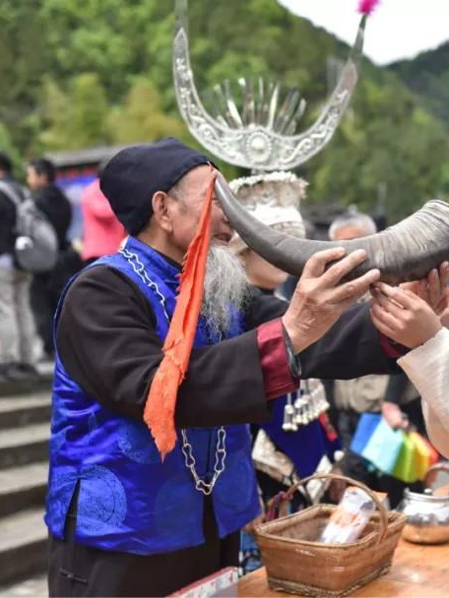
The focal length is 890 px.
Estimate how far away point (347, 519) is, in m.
2.793
